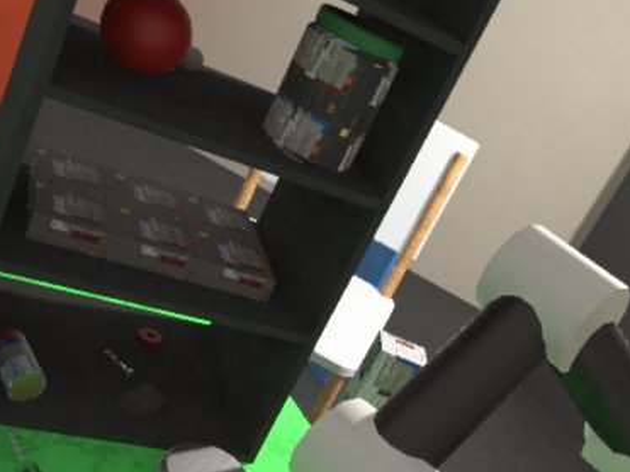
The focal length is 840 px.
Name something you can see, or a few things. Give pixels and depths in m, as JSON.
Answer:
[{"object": "book", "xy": [145, 224], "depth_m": 0.764}]

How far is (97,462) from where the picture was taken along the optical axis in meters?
0.731

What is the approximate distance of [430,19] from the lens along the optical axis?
2.397 feet

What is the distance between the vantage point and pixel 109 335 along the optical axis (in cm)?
89.7

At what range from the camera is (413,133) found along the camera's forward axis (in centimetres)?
70.2

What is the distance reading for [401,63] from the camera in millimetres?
755
